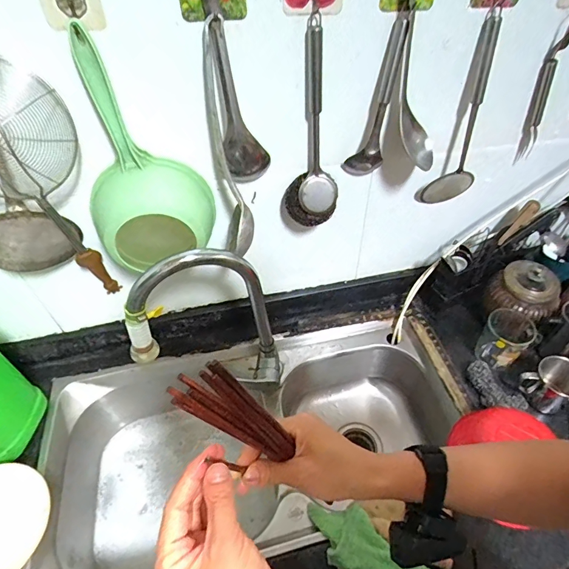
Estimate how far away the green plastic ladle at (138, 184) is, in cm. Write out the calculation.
Endpoints: (73, 19), (172, 256)
Physical size ~ 33.7 cm
Size in the image = sqrt((172 - 73)**2 + (256 - 19)**2) = 257 px
Focal length ~ 400 px
Depth = focal length * physical size / size in the image = 400 * 33.7 / 257 = 52.5 cm
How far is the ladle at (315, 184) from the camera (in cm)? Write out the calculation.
Endpoints: (320, 14), (292, 220)
Physical size ~ 30.7 cm
Size in the image = sqrt((320 - 292)**2 + (220 - 14)**2) = 208 px
Depth = focal length * physical size / size in the image = 400 * 30.7 / 208 = 59.0 cm
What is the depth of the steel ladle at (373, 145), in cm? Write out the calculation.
Endpoints: (411, 12), (350, 174)
Physical size ~ 26.0 cm
Size in the image = sqrt((411 - 350)**2 + (174 - 12)**2) = 173 px
Depth = focal length * physical size / size in the image = 400 * 26.0 / 173 = 60.1 cm
